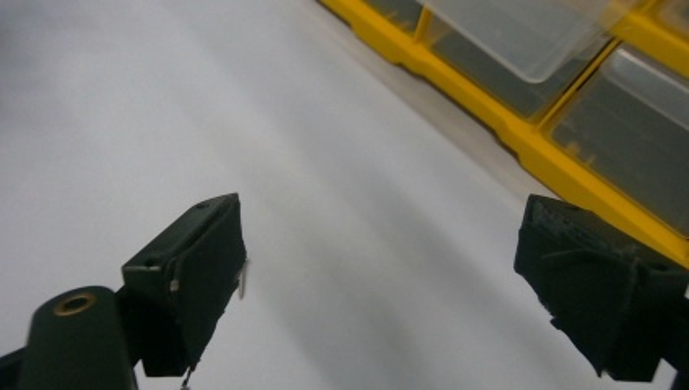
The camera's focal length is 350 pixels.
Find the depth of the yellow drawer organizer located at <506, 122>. 26.8 centimetres
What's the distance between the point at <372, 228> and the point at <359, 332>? 6.8 centimetres
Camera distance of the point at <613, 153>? 22.9 centimetres
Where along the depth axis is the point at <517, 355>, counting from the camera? 21.3 centimetres
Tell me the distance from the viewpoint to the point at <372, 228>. 24.4 centimetres
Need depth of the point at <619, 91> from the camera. 20.6 centimetres
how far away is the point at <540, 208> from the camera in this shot 8.6 centimetres
